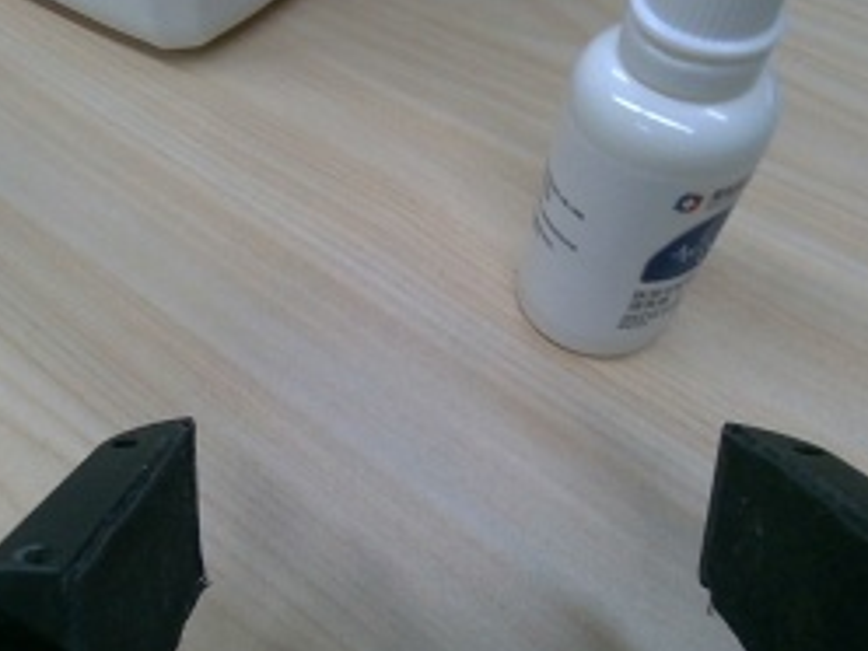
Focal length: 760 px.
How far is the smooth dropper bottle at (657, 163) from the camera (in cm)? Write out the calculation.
Physical span ≈ 2.8 cm
Edge pixels: (559, 135), (744, 189)
Span in pixels = √((744 − 559)² + (189 − 135)²) = 193 px
Depth = focal length × physical span / span in pixels = 760 × 2.8 / 193 = 11.0 cm
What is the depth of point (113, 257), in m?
0.156
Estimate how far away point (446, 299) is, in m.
0.154
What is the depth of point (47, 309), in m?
0.149
